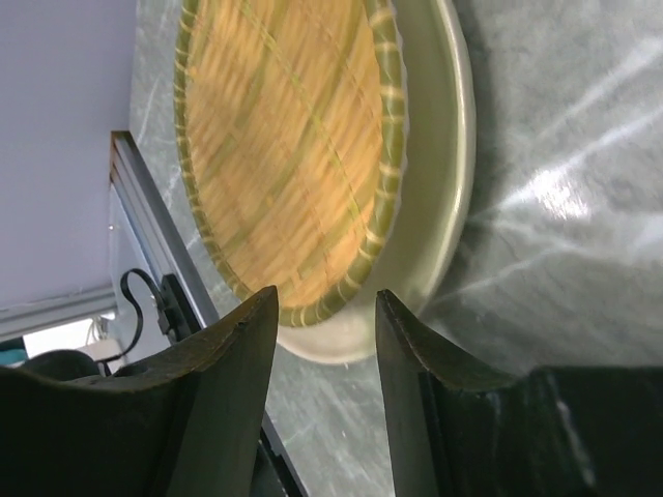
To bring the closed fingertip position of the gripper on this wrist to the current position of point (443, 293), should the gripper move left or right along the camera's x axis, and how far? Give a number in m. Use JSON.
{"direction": "right", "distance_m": 0.045}

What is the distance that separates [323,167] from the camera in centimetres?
16.4

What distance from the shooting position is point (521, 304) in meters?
0.132

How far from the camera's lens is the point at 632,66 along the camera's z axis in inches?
3.89

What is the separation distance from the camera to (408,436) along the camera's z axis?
0.253 feet

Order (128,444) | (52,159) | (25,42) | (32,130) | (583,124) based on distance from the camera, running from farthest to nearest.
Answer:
(52,159)
(32,130)
(25,42)
(583,124)
(128,444)

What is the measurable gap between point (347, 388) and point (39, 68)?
1.314 feet

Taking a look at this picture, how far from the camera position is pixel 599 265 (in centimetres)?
11.2

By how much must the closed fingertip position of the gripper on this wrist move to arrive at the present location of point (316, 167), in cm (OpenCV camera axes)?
(-0.4, -5.1, 2.0)

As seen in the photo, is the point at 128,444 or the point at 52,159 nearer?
the point at 128,444

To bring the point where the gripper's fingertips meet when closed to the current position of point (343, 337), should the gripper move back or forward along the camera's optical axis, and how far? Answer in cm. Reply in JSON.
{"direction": "forward", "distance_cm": 3.8}

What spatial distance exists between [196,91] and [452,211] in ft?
0.560

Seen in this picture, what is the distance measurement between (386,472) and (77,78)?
441 millimetres

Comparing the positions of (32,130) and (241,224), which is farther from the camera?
(32,130)

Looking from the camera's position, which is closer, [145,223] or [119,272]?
[145,223]

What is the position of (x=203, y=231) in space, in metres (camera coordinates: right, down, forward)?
(-0.081, -0.009, 0.241)

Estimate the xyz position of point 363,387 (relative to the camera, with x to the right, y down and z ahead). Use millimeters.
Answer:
(12, 71, 204)

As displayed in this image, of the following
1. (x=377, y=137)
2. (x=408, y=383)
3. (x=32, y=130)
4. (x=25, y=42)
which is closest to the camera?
(x=408, y=383)

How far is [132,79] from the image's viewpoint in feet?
1.300

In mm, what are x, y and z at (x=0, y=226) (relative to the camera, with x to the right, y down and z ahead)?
(-399, -24, 474)

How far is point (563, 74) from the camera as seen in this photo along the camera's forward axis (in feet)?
0.362

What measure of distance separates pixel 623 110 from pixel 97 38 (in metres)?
0.437

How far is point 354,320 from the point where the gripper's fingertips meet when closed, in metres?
0.037

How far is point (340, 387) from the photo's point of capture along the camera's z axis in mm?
220

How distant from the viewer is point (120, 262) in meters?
0.551

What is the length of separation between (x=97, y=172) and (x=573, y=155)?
0.533 metres
